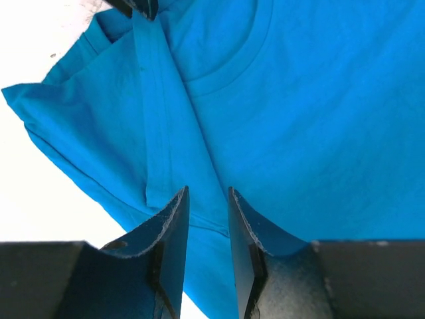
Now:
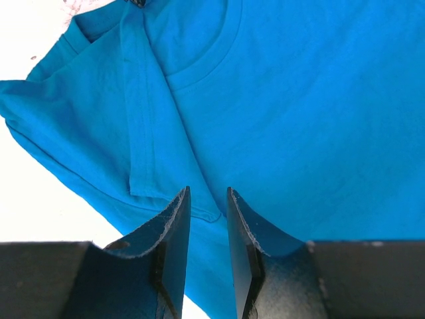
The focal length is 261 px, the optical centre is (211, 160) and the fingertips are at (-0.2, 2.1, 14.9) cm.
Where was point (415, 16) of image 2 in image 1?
out of view
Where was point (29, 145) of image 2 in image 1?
[47, 148]
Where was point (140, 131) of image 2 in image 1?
[157, 140]
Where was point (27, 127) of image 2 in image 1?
[45, 131]
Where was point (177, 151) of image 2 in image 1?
[195, 161]
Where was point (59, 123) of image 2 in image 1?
[77, 128]
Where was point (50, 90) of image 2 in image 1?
[68, 93]
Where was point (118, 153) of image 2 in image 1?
[135, 160]
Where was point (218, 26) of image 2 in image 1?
[246, 30]
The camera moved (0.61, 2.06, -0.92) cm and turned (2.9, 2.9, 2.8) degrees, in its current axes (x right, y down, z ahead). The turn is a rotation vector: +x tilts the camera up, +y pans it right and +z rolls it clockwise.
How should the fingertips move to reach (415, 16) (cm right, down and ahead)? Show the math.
Match in image 1: out of view, so can't triangulate
Depth: about 22.9 cm
Right of the camera: about 18.1 cm
Down from the camera: about -12.7 cm
Offset = (right, down, depth) - fingertips = (18.1, -12.7, 22.9) - (-0.2, 2.1, 14.9) = (18.3, -14.8, 8.0) cm
Between the fingers? no
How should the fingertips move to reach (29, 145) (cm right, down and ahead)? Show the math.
Match in image 1: (47, 148)
Lens distortion: small
With the camera's turn undone = (47, 148) rotated by (-2.9, -2.9, -2.8) degrees = (28, 170)
Disparity in y = 170 - 145 = 25 px
Pixels from centre = 170 - 160 = 10 px
Depth = (focal length * move down - pixels from centre * move ahead) / disparity = (261 * 2.06 - 10 * (-0.92)) / 25 = (537.66 - (-9.2)) / 25 = 546.86 / 25 = 21.9 cm
Right of the camera: about -15.5 cm
Down from the camera: about -1.3 cm
Offset = (right, down, depth) - fingertips = (-15.5, -1.3, 21.9) - (-0.2, 2.1, 14.9) = (-15.3, -3.4, 7.0) cm
Between the fingers? no
